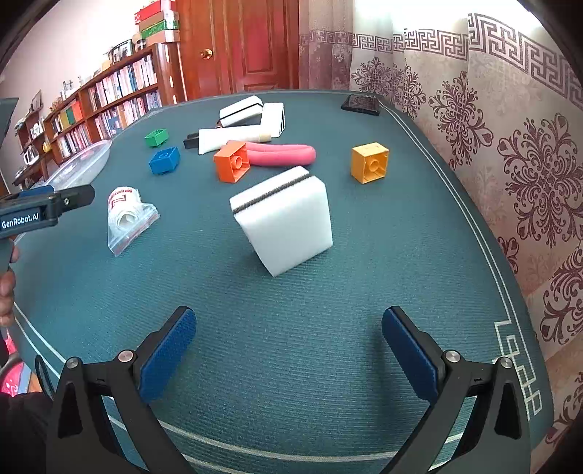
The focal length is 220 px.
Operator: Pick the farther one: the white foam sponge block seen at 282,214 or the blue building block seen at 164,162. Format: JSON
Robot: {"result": "blue building block"}
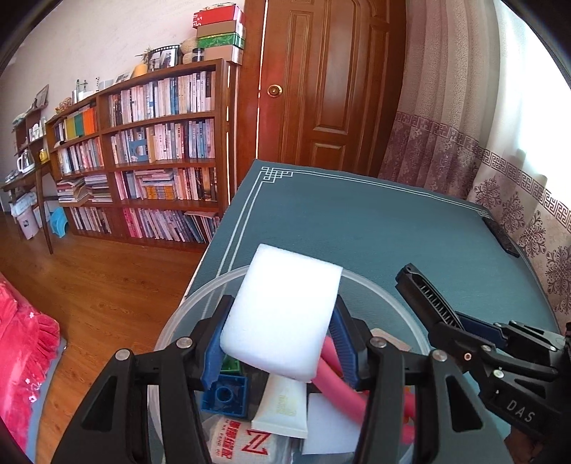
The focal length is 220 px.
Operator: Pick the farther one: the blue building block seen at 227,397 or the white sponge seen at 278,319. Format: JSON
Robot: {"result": "blue building block"}
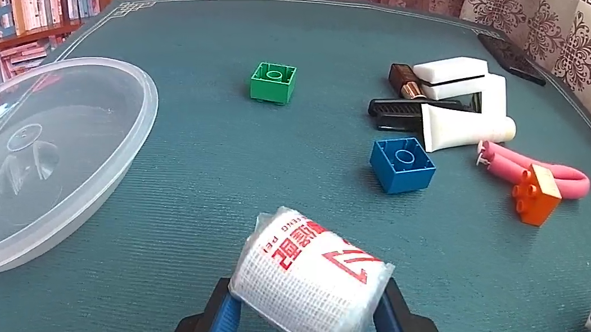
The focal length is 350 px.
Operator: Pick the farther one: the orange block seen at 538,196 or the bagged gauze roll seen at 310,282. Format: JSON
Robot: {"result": "orange block"}
